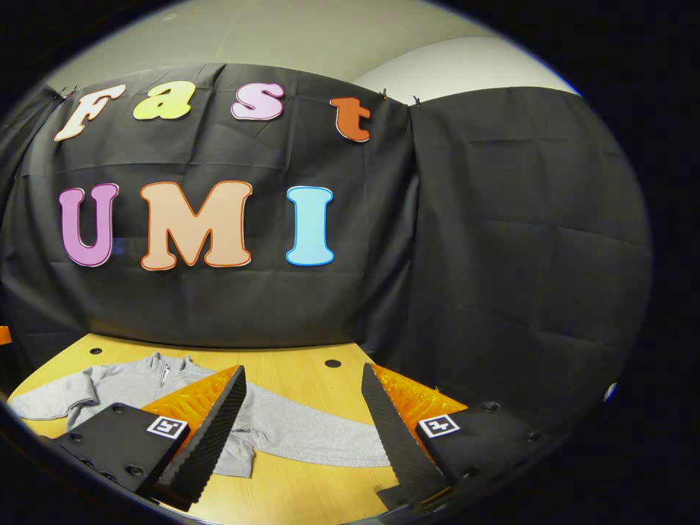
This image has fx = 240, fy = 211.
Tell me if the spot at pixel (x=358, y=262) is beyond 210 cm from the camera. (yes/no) no
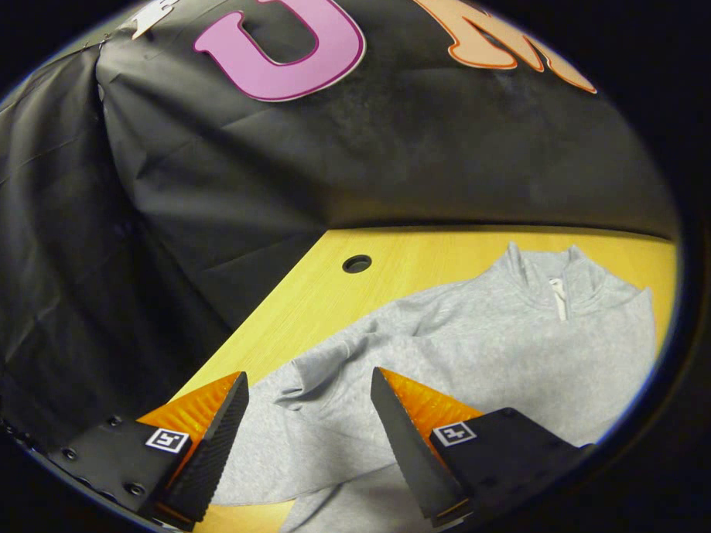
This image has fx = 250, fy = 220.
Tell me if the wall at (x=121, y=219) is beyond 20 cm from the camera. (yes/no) yes
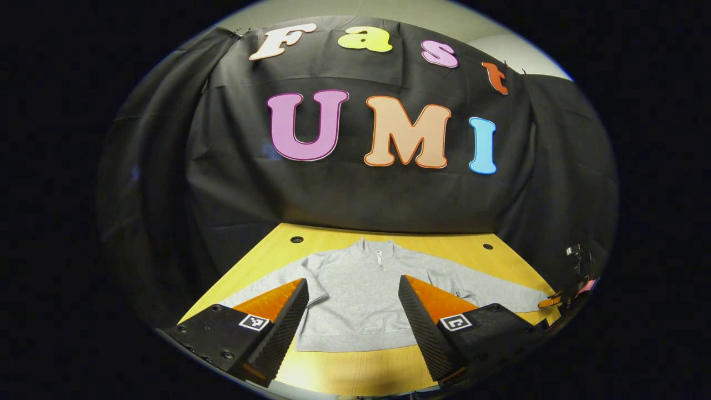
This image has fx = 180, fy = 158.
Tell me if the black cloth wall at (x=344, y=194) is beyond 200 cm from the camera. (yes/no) no
